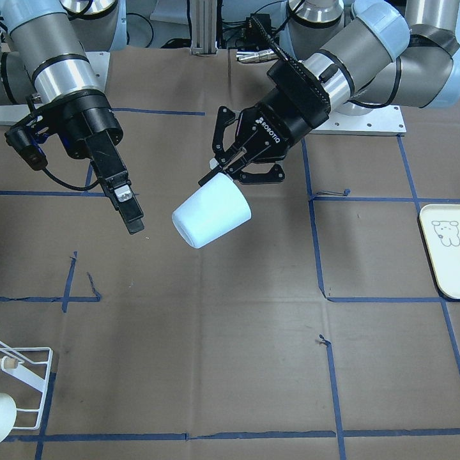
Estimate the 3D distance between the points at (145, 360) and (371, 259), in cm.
48.8
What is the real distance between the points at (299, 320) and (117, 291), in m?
0.354
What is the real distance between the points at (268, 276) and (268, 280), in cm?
1.0
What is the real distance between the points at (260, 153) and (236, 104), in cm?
57.7
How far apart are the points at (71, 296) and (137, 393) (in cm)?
22.7
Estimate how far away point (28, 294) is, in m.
0.841
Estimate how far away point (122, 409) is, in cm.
75.0
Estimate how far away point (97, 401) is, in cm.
75.7
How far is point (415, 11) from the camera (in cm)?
66.1
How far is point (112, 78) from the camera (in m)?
1.141
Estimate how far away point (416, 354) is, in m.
0.826
